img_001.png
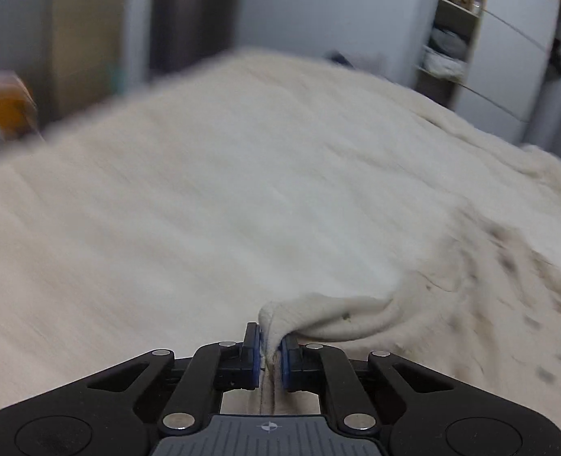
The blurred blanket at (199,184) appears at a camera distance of 0.386 metres.
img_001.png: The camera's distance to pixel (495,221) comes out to 0.446 metres.
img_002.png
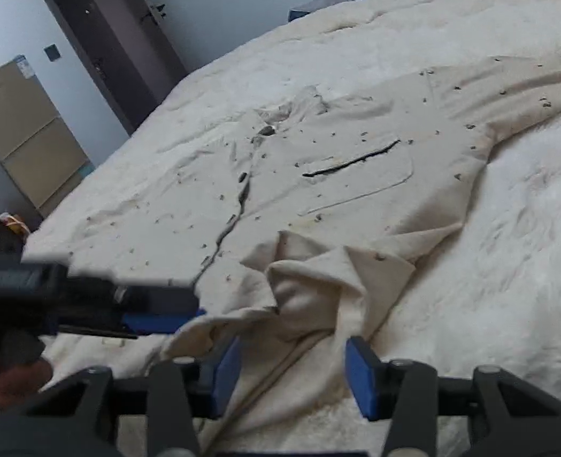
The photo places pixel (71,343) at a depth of 0.373 metres.
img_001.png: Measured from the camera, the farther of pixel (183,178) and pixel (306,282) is pixel (183,178).
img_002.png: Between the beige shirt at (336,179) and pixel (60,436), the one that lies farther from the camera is the beige shirt at (336,179).
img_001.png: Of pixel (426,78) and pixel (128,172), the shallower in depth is pixel (128,172).
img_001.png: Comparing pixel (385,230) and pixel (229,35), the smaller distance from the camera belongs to pixel (385,230).
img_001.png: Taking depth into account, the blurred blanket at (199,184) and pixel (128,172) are 0.112 metres apart.
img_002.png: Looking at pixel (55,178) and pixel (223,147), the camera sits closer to pixel (223,147).
